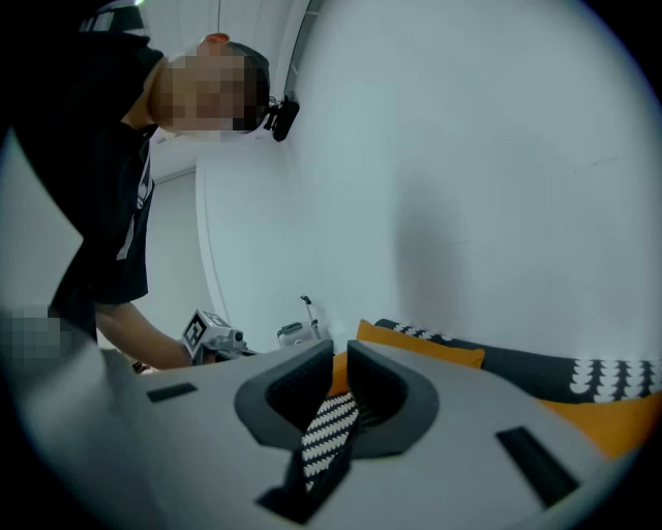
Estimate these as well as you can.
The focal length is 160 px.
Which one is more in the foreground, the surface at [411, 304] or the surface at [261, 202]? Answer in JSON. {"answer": "surface at [411, 304]"}
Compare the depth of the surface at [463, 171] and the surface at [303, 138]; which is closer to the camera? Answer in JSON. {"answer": "surface at [463, 171]"}
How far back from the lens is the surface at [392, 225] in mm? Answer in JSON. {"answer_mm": 546}
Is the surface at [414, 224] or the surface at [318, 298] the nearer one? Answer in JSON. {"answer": "surface at [414, 224]"}
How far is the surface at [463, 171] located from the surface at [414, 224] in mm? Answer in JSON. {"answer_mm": 212}
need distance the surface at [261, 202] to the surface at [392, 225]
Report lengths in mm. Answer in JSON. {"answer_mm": 1359}
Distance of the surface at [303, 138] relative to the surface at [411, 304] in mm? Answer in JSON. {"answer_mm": 1429}
